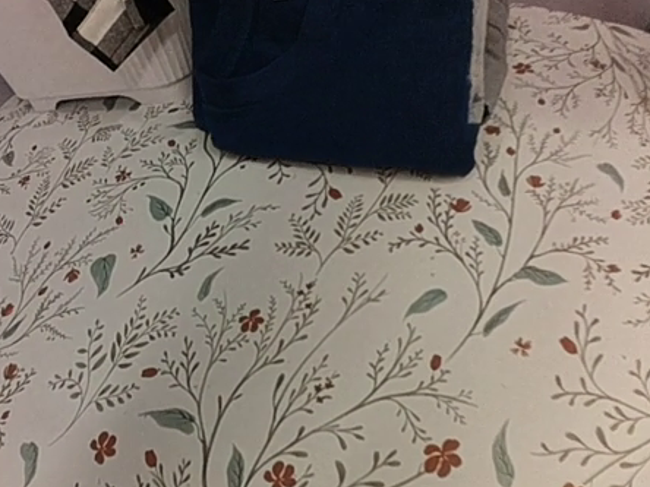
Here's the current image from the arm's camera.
How long would a straight line from the spot at (8,252) to the spot at (434,471) be (centimeters)? Roughly is fine.
~34 centimetres
Distance, the spot at (536,103) to the spot at (201,38) (centimeters)? Roughly is fine.
~25 centimetres
Which one is deeper in the image, the spot at (434,471) or the spot at (293,380)?
the spot at (293,380)
Need depth of the spot at (201,38) from the camera. Give it in centimeters. Roughly is fine.
~33 centimetres
Checking: how far is the spot at (119,287) from my camera right now (centimeters)? Roughly is fine.
~29 centimetres
How much further away from here is the spot at (8,252) than the spot at (126,385) (centimeters)? Roughly is fine.
~9 centimetres
